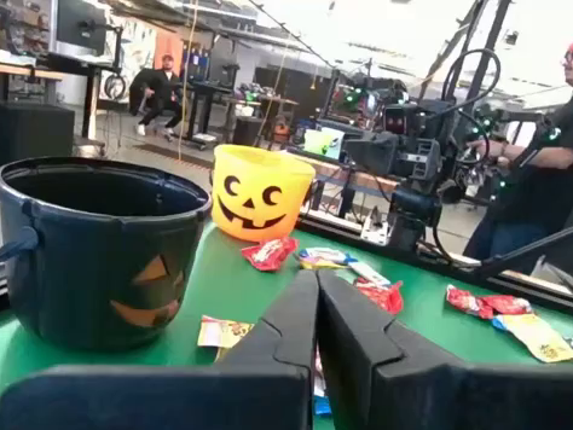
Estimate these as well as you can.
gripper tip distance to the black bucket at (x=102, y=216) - 20.8 cm.
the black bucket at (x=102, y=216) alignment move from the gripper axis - Left 13.5 cm, down 3.3 cm.
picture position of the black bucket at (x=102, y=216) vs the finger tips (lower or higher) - Higher.
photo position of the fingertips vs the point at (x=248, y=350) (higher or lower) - Higher.
